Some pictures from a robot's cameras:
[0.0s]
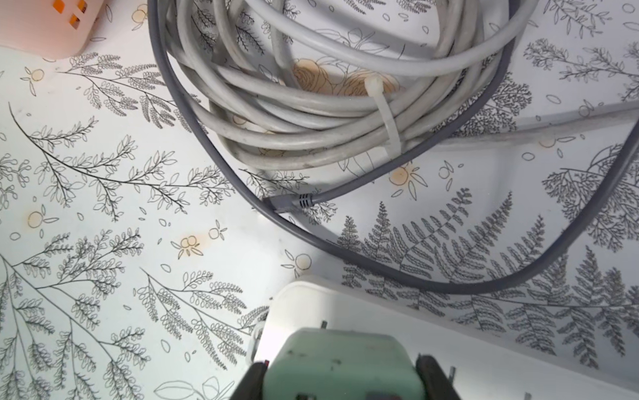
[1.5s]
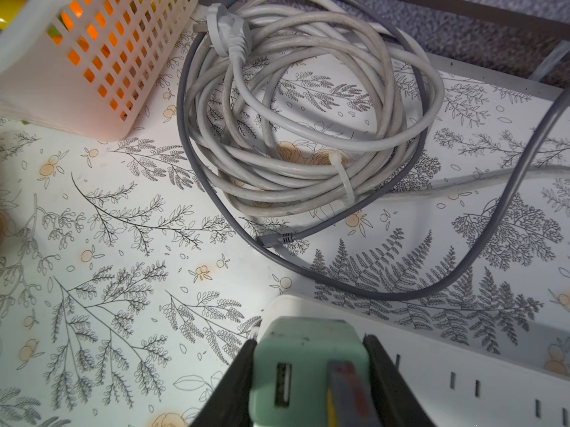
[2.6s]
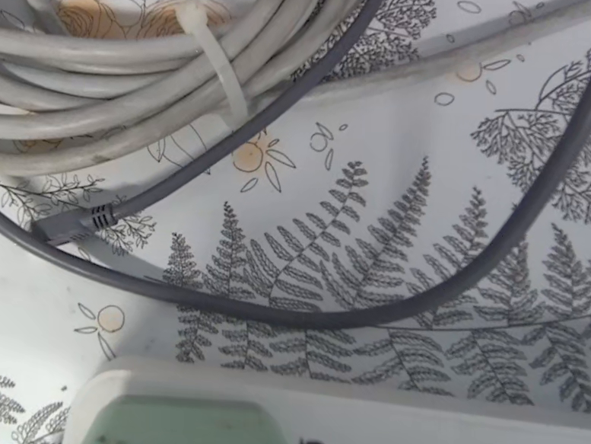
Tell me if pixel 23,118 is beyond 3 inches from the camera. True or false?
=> true
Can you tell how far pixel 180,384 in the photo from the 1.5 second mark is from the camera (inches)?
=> ~6.5 inches
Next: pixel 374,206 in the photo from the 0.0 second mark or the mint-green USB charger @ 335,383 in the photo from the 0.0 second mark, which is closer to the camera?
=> the mint-green USB charger @ 335,383 in the photo from the 0.0 second mark
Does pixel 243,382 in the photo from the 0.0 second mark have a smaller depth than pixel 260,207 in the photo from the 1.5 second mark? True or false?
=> true
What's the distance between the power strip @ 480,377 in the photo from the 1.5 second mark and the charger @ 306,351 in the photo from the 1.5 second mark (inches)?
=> ~4.4 inches
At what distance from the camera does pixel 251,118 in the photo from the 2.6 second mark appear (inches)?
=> ~6.4 inches
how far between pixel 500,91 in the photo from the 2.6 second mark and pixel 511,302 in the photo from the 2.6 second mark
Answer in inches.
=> ~2.6 inches
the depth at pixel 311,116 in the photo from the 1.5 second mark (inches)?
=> ~8.5 inches
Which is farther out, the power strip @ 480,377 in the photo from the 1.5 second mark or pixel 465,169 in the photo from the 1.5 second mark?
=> pixel 465,169 in the photo from the 1.5 second mark
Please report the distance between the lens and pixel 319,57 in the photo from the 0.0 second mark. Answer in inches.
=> ~7.9 inches
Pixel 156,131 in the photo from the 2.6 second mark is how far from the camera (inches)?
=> ~5.8 inches
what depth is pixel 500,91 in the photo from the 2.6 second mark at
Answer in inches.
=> ~7.6 inches
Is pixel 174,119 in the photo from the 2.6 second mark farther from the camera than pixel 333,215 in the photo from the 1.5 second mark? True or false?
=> false
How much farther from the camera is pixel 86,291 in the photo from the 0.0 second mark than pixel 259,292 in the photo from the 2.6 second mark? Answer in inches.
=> 1.0 inches
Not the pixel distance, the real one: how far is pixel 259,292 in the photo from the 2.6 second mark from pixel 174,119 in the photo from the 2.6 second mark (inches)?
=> ~2.3 inches
